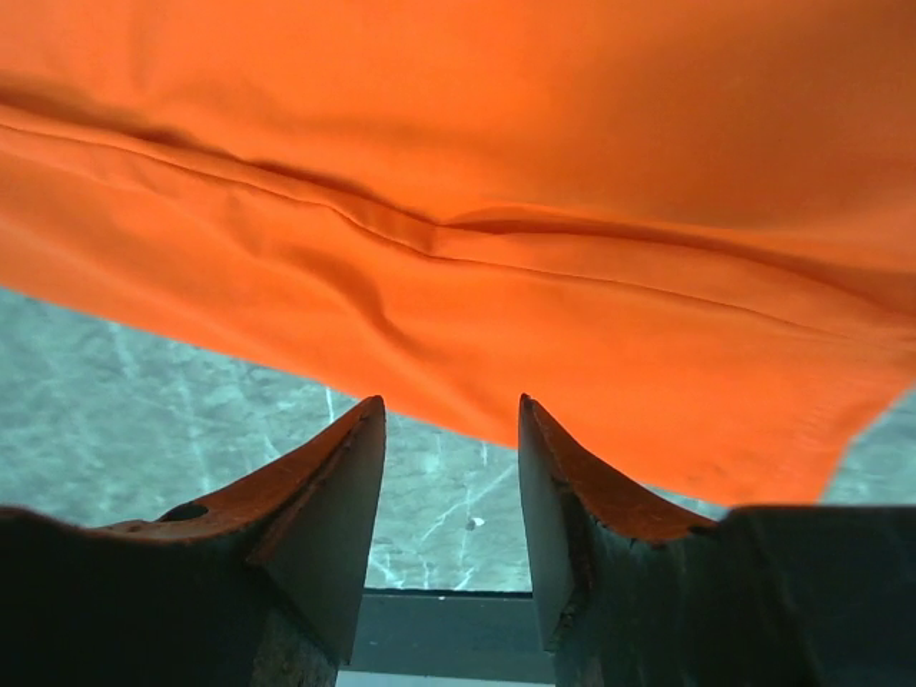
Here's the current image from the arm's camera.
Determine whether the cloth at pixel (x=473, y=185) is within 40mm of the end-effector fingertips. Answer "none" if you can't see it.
Nope
